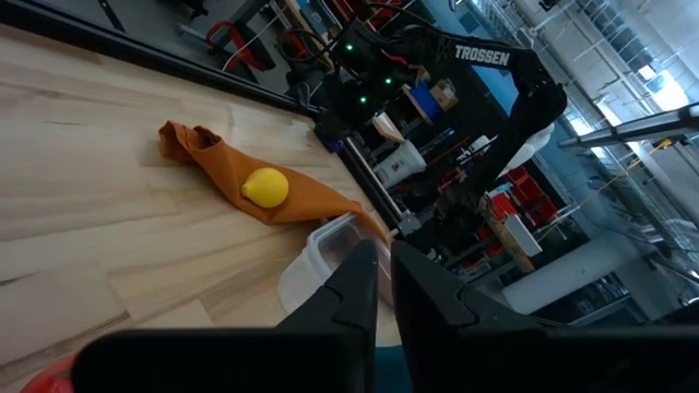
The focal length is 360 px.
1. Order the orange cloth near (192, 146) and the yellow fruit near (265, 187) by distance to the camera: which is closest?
The orange cloth
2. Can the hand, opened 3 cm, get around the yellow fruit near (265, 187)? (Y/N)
N
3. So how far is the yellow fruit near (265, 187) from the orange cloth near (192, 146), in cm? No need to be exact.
9 cm
